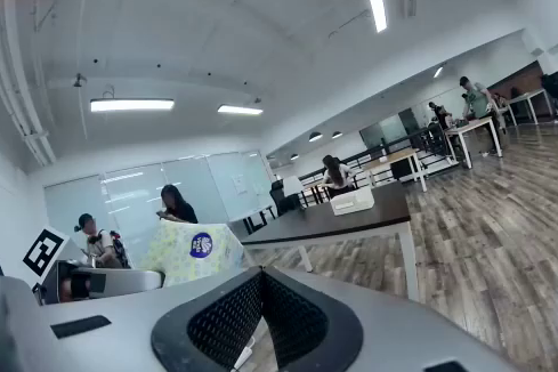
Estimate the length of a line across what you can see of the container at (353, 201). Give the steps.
True span ≈ 24.4 cm
Opposite edges: (332, 207), (372, 196)
Span in the image = sqrt((372 - 332)^2 + (207 - 196)^2) = 41 px
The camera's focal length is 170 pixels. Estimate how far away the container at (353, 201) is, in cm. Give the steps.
Distance = focal length * true span / span in the image = 170 * 24.4 / 41 = 101.2 cm
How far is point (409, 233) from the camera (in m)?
0.591
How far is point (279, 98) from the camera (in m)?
4.590
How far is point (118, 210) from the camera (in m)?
2.364
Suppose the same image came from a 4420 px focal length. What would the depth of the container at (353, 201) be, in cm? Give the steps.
Distance = focal length * true span / span in the image = 4420 * 24.4 / 41 = 2630.4 cm
